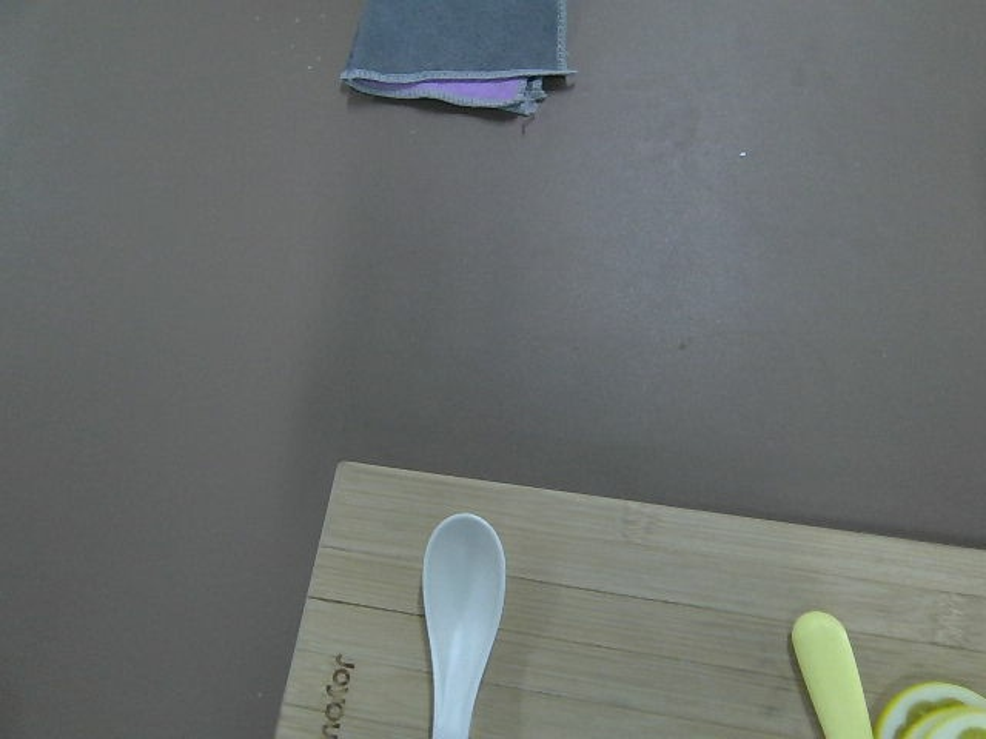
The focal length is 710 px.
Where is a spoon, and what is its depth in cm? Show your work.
Location: (464, 578)
Endpoints: (427, 626), (498, 626)
Size in pixels = 498 - 427 = 71 px
Actual size ≈ 3.0 cm
Depth = focal length × actual size / size in pixels = 710 × 3.0 / 71 = 30.0 cm
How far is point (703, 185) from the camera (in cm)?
39.9
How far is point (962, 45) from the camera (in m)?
0.419
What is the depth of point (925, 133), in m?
0.400
